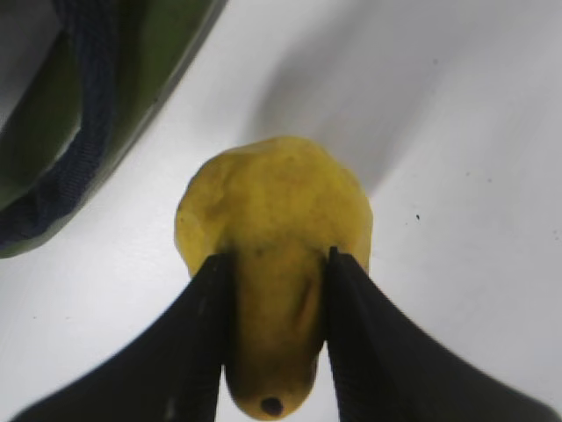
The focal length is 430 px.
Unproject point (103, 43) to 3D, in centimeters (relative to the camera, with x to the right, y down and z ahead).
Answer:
(-5.6, -4.7, 13.5)

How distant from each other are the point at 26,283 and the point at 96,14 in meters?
0.16

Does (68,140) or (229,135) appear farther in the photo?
(229,135)

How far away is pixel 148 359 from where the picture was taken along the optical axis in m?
0.07

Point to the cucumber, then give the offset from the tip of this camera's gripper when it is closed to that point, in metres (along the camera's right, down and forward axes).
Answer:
[166,53], offset (-0.042, -0.077, 0.037)

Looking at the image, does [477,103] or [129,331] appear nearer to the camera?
[477,103]

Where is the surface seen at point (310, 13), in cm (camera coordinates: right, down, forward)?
(1.2, -7.7, 18.3)

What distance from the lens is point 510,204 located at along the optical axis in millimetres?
205

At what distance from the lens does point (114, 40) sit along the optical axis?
0.14 meters

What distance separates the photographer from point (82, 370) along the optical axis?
243 mm

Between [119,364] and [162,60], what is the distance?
118 millimetres

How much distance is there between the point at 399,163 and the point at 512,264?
0.08 m

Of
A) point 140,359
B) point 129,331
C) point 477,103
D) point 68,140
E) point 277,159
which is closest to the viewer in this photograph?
point 140,359

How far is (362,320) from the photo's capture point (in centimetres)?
8.4

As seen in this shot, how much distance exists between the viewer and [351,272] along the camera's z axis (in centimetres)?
10.4

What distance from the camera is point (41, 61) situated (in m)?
0.19

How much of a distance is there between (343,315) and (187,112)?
13.4 cm

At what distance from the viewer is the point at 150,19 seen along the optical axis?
5.93 inches
